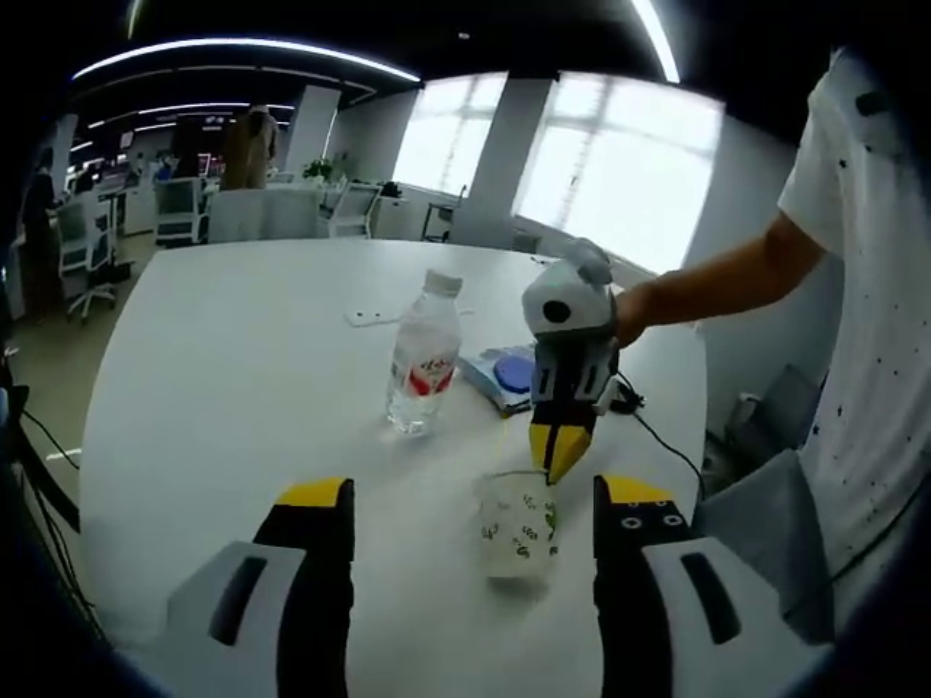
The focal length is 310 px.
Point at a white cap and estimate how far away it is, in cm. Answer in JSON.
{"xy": [441, 284], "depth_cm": 24.9}
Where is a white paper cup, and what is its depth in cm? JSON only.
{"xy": [515, 500], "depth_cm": 20.0}
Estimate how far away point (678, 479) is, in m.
0.354
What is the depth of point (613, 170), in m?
2.201
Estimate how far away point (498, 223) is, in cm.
185.8
